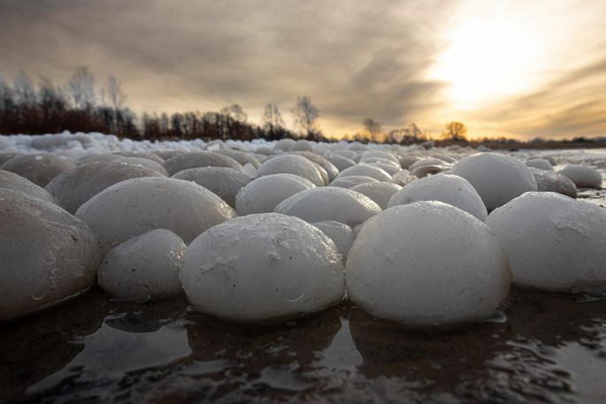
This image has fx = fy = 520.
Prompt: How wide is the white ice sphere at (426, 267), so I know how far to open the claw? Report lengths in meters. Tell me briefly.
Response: The width of the white ice sphere at (426, 267) is 0.240 m.

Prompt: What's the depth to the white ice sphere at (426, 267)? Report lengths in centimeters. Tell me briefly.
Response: The camera is separated from the white ice sphere at (426, 267) by 75.3 cm.

